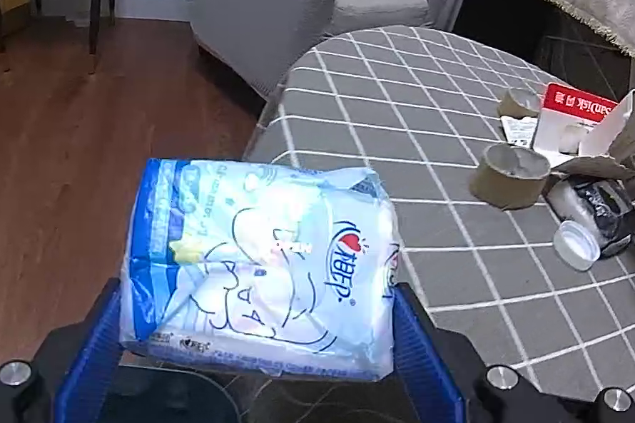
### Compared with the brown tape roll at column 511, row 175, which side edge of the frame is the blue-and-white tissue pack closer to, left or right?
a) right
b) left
b

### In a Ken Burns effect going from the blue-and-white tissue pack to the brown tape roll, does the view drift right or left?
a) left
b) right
b

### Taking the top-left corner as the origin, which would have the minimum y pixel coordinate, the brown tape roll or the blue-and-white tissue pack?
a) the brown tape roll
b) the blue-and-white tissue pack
a

